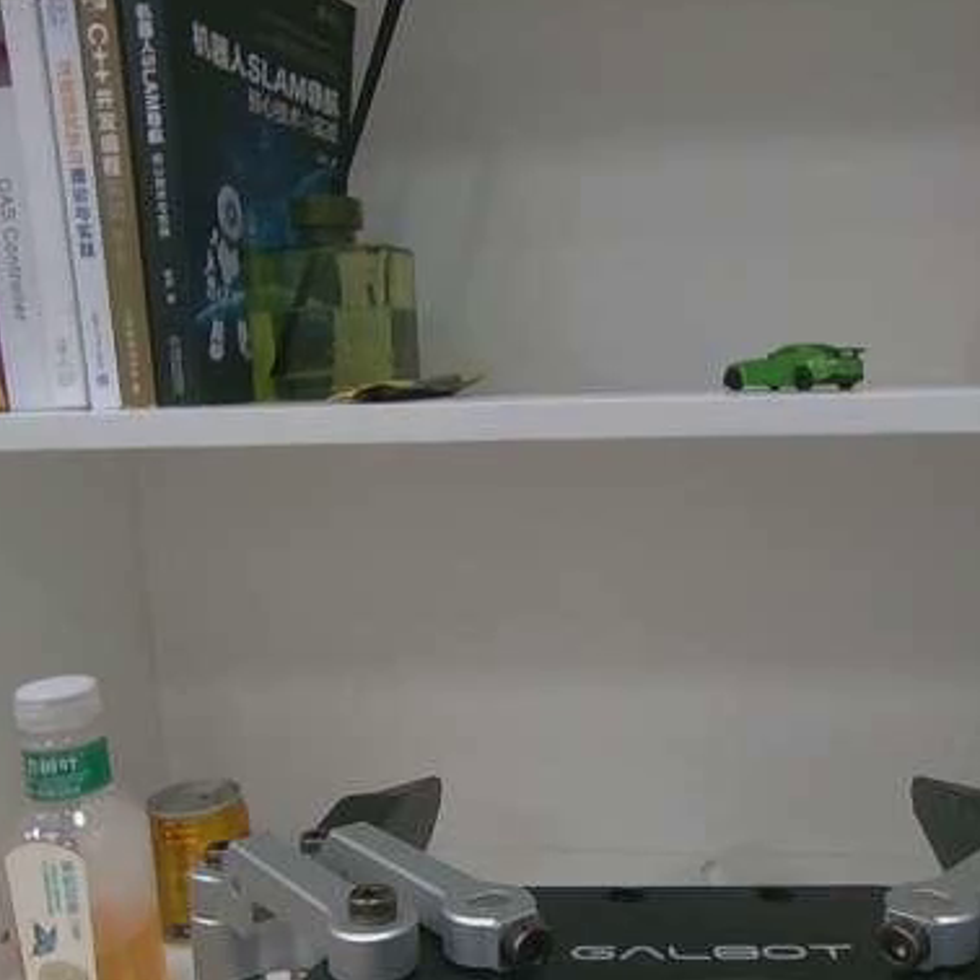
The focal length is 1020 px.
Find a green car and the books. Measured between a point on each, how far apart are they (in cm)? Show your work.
Green car: pixel (797, 369), depth ≈ 53.4 cm
Books: pixel (117, 167), depth ≈ 53.0 cm
Offset across the image ≈ 37.1 cm
Depth offset = 53.4 - 53.0 = 0.4 cm
Distance = √(offset across the image² + depth offset²) = √(37.1² + 0.4²) = 37.1 cm
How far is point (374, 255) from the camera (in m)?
0.585
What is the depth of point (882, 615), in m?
0.722
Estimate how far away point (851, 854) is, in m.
0.756
